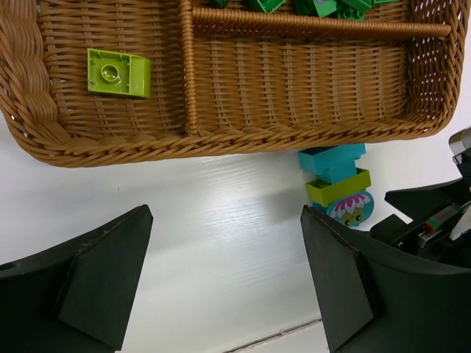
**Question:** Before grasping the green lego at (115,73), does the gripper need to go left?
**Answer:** Yes

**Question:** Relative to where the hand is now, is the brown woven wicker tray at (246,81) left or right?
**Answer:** Should be right.

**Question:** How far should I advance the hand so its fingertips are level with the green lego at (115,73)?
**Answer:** Close to 133 millimetres.

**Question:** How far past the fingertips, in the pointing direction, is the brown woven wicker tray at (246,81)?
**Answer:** 172 millimetres in the pointing direction.

